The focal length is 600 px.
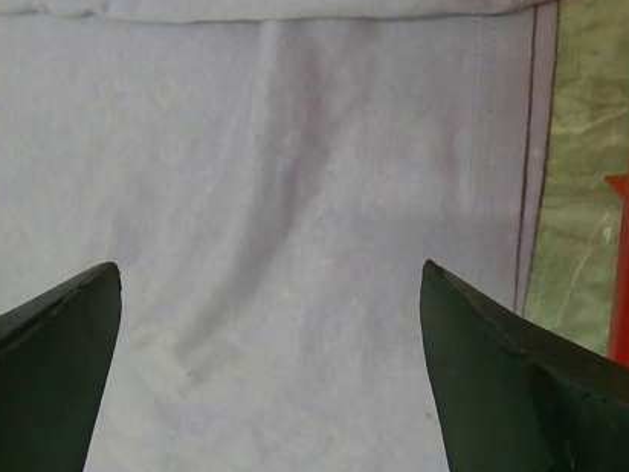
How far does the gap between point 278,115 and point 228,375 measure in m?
0.128

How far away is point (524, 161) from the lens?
22.9 centimetres

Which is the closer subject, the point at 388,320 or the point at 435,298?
the point at 435,298

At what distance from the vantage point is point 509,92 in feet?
0.731

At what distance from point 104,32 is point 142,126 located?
44mm

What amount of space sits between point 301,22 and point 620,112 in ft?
0.402

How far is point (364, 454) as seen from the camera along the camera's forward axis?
286 mm

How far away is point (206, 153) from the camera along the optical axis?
26.0 cm

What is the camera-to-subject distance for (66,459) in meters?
0.114

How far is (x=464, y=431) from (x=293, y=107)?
0.532 feet

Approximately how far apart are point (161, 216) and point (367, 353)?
112 mm

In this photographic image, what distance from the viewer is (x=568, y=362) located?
0.289 feet

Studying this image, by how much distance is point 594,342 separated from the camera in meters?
0.244

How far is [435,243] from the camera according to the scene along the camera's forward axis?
0.247 metres

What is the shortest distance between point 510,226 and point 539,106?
47 mm

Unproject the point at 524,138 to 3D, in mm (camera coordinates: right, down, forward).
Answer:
(79, -37, 227)

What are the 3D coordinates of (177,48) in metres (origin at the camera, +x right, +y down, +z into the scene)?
(-0.058, -0.080, 0.249)

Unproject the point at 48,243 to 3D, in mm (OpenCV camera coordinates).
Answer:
(-134, 4, 296)

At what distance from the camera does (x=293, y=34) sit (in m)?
0.235

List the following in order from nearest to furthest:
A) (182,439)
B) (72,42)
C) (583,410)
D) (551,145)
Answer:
(583,410)
(551,145)
(72,42)
(182,439)

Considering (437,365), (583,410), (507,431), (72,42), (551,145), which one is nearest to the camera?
(583,410)

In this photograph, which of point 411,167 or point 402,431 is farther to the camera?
point 402,431
